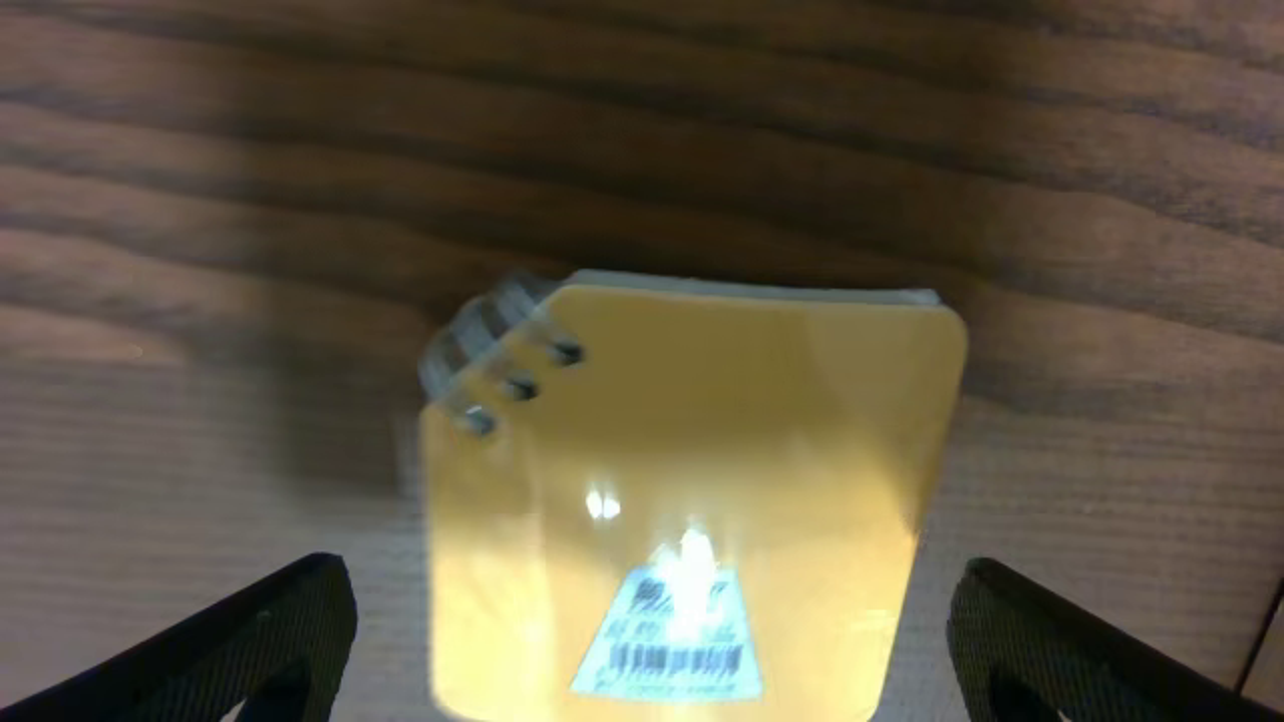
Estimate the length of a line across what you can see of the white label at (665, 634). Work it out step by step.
True size ≈ 2.5 cm
Endpoints: (596, 634), (749, 634)
Size in the image = 749 − 596 = 153 px
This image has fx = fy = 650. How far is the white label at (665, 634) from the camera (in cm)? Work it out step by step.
Distance = focal length × true size / size in the image = 650 × 2.5 / 153 = 10.6 cm
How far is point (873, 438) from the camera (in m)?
0.096
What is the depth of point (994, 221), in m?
0.102
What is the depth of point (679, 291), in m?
0.090
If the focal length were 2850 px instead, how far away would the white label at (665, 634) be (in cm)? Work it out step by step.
Distance = focal length × true size / size in the image = 2850 × 2.5 / 153 = 46.6 cm
